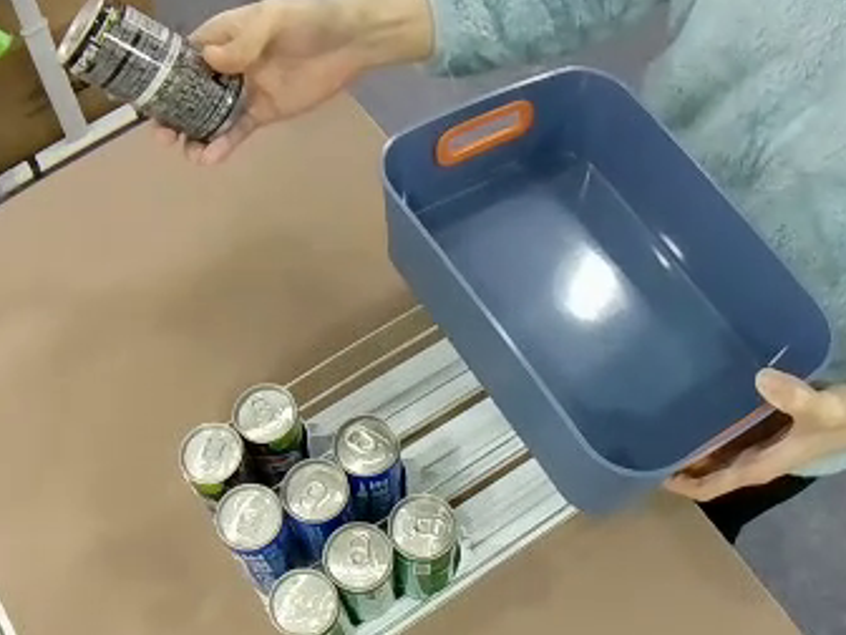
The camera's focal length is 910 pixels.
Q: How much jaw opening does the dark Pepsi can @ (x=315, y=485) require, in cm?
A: approximately 4.7 cm
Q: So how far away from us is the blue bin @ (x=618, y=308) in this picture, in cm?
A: approximately 64.7 cm
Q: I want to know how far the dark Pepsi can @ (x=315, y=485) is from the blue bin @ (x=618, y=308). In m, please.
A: approximately 0.258 m
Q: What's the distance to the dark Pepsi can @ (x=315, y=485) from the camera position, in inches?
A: approximately 26.0 in
